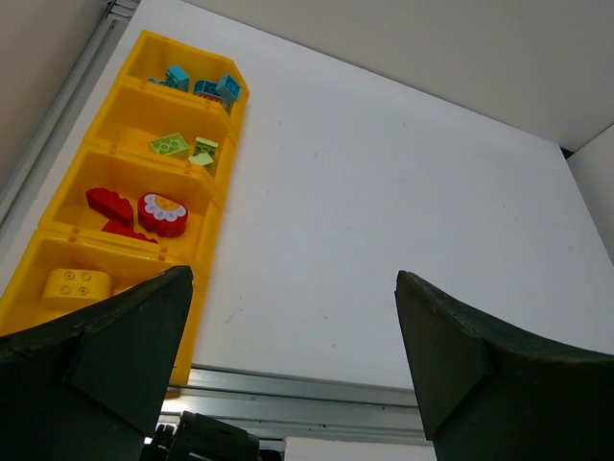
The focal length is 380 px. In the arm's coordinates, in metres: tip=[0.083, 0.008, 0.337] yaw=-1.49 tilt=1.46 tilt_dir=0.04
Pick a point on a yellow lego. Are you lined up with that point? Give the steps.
Yellow lego: pixel (71, 288)
Where the gripper would land if it went straight down: (193, 401)
Gap right in the image: about -0.145 m
Gap up in the image: about 0.093 m
Image right, in the arm's axes = (cos(yaw), sin(yaw)) = (cos(-1.49), sin(-1.49)) = (0.081, -0.997)
Image up, in the arm's axes = (-sin(yaw), cos(yaw)) = (0.997, 0.081)
Move = gap right * image right + gap up * image up = -0.145 * (0.081, -0.997) + 0.093 * (0.997, 0.081) = (0.081, 0.152) m
Target = tip + move = (0.083, 0.008) + (0.081, 0.152) = (0.164, 0.160) m
Length of the move = sqrt(0.081^2 + 0.152^2) = 0.172 m
Lined up (within 0.02 m)? 0.172 >= 0.02, so no
